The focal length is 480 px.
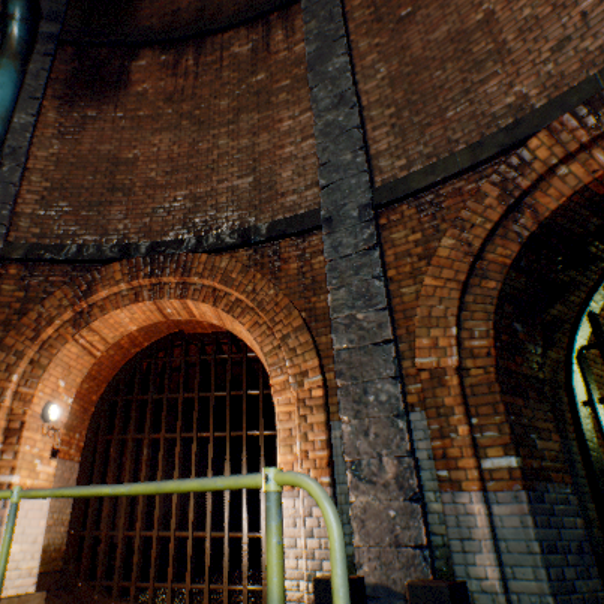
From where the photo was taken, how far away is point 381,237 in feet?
19.8

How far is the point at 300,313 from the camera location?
6.01m

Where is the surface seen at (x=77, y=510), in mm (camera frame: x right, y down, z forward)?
(-3898, 3586, 7955)

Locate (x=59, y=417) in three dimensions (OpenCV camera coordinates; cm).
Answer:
(-349, 165, 651)

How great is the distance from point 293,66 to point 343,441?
242 inches

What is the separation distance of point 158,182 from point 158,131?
116 cm

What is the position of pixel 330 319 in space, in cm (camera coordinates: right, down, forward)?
(31, 20, 591)

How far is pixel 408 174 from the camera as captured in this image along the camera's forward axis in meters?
6.02

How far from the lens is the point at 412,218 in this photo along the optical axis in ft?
19.4

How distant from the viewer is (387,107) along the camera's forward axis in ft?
22.0

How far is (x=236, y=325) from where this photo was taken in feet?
21.8

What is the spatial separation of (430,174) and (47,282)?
17.9 feet

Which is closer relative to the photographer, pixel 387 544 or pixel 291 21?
pixel 387 544

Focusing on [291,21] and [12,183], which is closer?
[12,183]

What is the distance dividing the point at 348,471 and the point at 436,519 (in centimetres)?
86

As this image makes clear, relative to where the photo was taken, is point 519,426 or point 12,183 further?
point 12,183

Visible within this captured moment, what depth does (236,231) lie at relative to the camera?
22.3 feet

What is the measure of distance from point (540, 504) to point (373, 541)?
145 cm

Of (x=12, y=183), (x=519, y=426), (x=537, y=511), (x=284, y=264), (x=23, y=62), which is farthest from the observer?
(x=23, y=62)

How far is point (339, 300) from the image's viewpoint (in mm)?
5738

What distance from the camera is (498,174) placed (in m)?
5.27

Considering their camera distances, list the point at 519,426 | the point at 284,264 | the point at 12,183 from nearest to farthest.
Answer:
the point at 519,426
the point at 284,264
the point at 12,183

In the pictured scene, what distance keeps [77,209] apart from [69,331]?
7.01 ft
